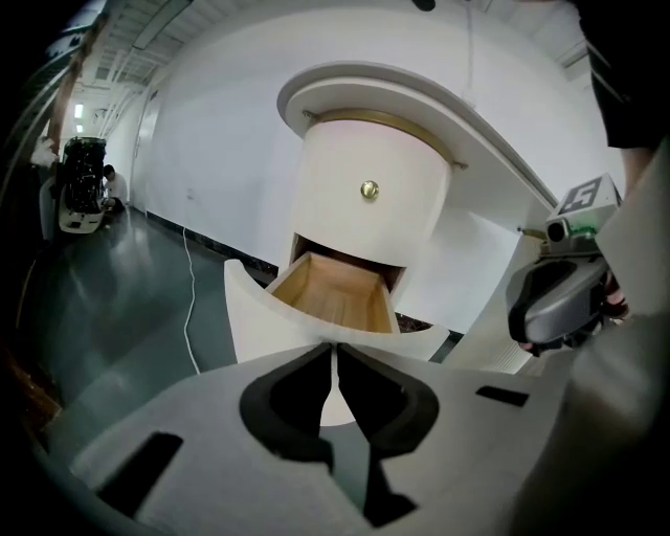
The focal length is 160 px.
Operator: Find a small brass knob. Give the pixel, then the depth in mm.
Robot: 369,191, 225 mm
